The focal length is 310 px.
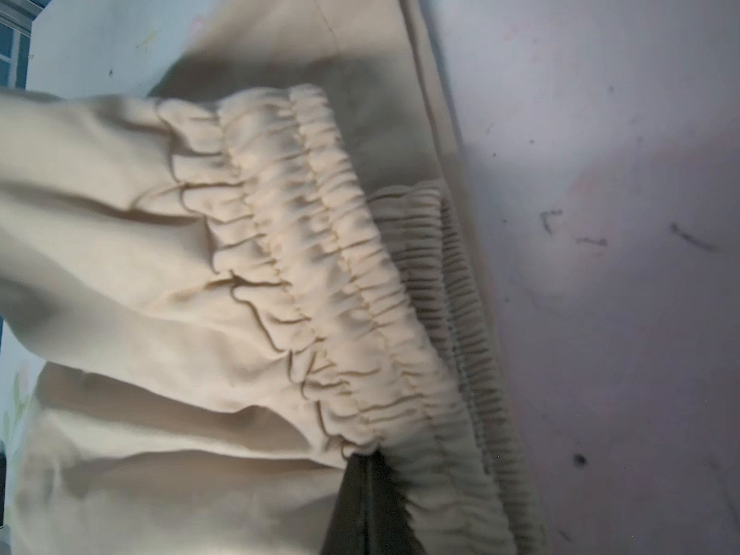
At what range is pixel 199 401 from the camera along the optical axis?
0.333 ft

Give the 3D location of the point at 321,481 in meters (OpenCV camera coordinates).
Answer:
(-0.016, 0.063, 0.101)

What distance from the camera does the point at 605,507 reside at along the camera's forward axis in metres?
0.082

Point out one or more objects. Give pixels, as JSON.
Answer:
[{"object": "gathered elastic waistband", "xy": [333, 268]}]

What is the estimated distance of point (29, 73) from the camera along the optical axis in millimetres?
418

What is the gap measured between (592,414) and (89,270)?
154 mm

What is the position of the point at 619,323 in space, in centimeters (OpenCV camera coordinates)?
(6.5, 1.1, 8.3)

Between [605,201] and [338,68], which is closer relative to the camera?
[605,201]

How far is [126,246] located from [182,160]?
0.032 metres

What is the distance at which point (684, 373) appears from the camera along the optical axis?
0.077m

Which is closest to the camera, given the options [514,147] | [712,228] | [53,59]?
[712,228]

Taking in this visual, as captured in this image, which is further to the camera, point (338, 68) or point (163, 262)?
point (338, 68)

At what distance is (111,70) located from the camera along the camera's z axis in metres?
0.268

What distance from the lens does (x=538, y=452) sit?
0.295 ft

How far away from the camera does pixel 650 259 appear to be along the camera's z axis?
8.2 centimetres

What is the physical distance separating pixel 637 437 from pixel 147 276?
14.3cm

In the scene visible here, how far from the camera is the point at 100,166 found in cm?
8.6

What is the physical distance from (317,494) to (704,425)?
106 mm
